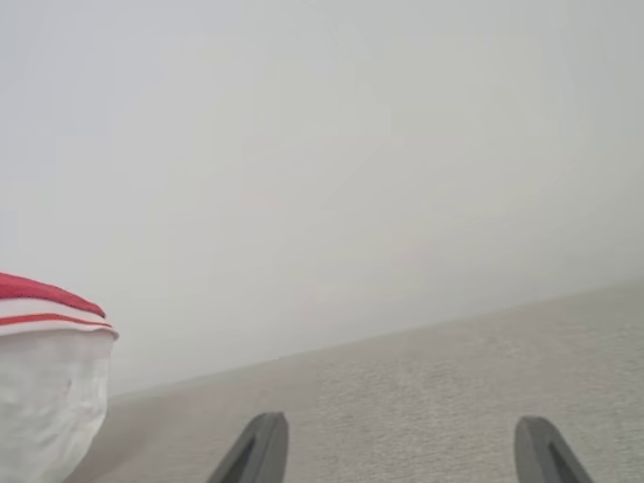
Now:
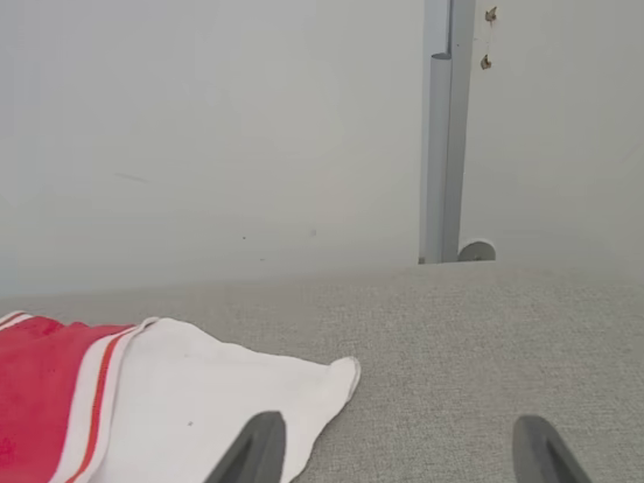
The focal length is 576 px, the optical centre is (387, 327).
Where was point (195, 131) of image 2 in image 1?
[456, 179]
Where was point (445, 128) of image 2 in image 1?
out of view
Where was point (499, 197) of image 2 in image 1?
out of view
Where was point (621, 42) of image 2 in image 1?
out of view
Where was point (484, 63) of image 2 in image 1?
out of view
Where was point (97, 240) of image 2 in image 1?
[371, 295]
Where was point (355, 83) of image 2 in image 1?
[604, 105]
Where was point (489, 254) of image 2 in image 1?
out of view
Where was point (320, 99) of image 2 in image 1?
[571, 127]
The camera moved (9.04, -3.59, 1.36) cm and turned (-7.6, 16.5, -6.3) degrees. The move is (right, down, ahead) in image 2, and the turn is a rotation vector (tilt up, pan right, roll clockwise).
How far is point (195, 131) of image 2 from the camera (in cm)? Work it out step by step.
Match in image 1: (456, 179)
Lens distortion: small
Without the rotation = (456, 179) rotated by (7.6, -16.5, 6.3) degrees = (309, 93)
Disparity in x = 309 - 195 = 114 px
Pixels from centre = 309 - 387 = -78 px
Depth = (focal length · move right - pixels from centre · move ahead) / disparity = (576 · 9.04 - (-78) · 1.36) / 114 = (5207.04 - (-106.08)) / 114 = 5313.12 / 114 = 46.6 cm
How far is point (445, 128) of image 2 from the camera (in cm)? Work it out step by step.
Match in image 1: out of view, so can't triangulate
Depth ≈ 52.6 cm
